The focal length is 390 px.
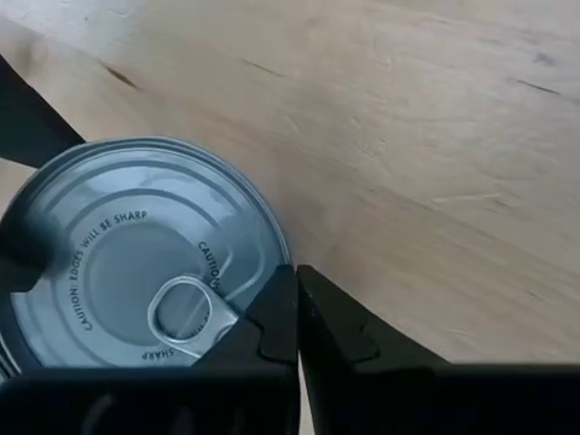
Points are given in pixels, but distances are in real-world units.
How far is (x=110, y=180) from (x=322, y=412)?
2.99 inches

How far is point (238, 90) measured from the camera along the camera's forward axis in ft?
0.451

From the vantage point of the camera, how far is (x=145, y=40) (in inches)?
6.22

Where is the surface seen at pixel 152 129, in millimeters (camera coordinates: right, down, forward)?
(-59, -37, 163)

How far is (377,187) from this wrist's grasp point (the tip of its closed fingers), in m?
0.036

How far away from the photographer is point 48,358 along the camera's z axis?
0.108 m

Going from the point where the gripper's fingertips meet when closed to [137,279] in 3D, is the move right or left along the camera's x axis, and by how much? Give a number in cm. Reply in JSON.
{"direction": "left", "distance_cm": 4.5}

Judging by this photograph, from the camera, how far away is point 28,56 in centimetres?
20.9

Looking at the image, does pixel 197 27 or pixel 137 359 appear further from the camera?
pixel 197 27

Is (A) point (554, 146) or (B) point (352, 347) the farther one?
(A) point (554, 146)

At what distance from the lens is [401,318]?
11.9 centimetres

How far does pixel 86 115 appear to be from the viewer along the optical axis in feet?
0.615

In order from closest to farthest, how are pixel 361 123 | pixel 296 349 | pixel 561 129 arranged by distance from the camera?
pixel 296 349 → pixel 561 129 → pixel 361 123

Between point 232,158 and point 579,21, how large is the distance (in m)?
0.102

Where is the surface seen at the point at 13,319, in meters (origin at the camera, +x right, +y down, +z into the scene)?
(-0.079, 0.029, 0.106)

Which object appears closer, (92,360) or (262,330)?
(262,330)

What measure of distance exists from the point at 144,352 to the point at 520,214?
105 millimetres

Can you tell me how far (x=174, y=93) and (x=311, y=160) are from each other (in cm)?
6.7

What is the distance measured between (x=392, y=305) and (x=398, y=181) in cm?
3.7

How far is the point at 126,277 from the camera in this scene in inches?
4.17

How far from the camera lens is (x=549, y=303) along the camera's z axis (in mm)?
99

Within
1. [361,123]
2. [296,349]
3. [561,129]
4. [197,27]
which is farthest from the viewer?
[197,27]

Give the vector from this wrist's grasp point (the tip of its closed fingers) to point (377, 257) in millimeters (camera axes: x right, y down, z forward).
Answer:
(23, -6, 10)

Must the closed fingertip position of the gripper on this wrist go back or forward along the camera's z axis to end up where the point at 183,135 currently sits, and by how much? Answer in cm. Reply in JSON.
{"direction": "forward", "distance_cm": 4.5}

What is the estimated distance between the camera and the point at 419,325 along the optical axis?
0.382 feet

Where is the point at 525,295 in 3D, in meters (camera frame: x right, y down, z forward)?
(0.058, 0.019, 0.102)

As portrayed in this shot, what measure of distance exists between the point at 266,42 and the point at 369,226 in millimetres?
69
